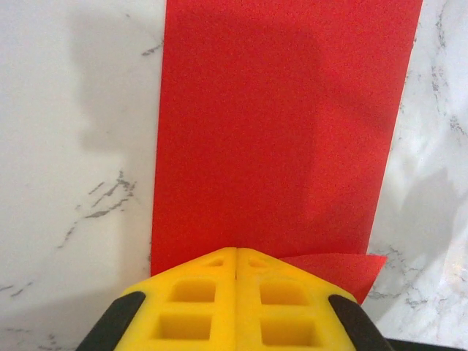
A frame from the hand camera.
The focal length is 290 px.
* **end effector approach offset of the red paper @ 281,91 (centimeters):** 2.2
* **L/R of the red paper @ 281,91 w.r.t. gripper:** right
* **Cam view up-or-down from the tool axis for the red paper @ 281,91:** up
